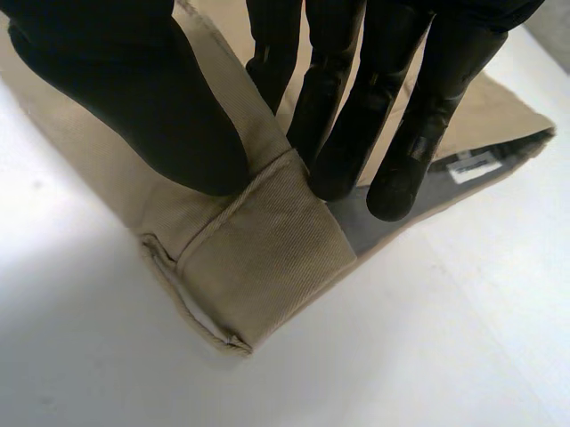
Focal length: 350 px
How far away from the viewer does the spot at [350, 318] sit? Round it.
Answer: Measured from the camera, the spot at [350, 318] is 7 in away.
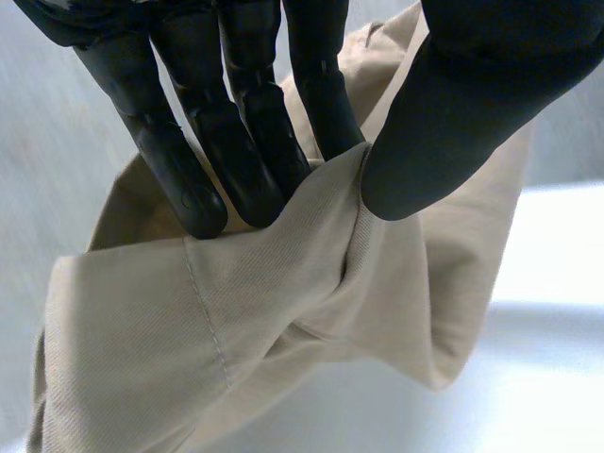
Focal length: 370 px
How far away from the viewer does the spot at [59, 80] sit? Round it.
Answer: Measured from the camera, the spot at [59, 80] is 22 in away.
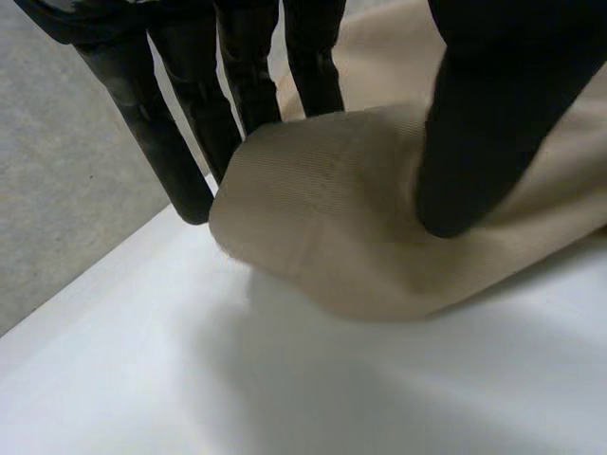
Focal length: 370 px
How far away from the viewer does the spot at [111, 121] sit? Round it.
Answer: Measured from the camera, the spot at [111, 121] is 19 in away.
